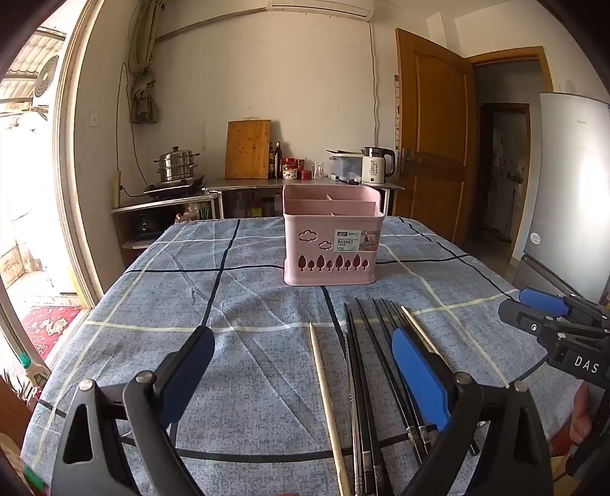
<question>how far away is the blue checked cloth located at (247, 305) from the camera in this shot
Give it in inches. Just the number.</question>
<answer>11.9</answer>
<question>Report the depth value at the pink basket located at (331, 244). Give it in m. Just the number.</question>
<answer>0.338</answer>
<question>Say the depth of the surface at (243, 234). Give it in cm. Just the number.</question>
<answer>55.9</answer>
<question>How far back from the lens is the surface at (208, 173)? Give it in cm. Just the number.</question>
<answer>156.1</answer>
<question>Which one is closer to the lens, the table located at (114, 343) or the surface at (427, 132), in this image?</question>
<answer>table located at (114, 343)</answer>
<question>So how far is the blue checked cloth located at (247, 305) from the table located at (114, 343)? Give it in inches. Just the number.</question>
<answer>7.6</answer>
